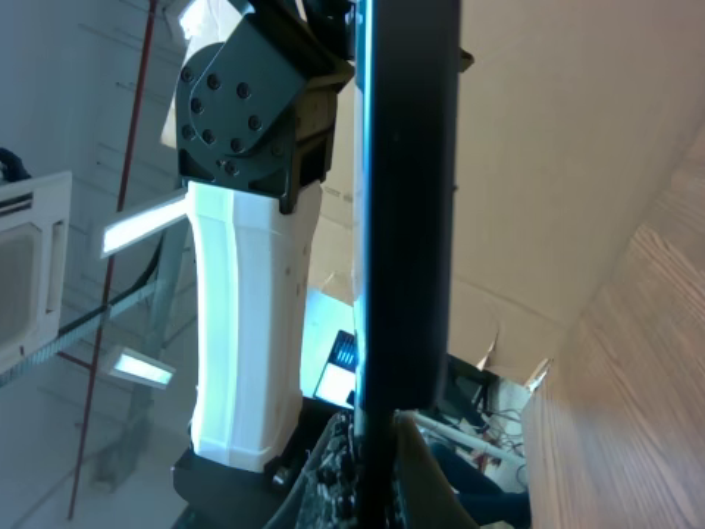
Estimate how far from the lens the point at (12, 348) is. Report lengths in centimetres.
250.9 centimetres
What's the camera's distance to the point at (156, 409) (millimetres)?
4338 millimetres
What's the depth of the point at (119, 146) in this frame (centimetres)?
357.8 centimetres
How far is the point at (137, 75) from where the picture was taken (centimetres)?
338.3 centimetres
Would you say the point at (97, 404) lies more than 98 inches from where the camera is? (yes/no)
yes
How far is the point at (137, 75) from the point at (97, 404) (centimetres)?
267.1 centimetres
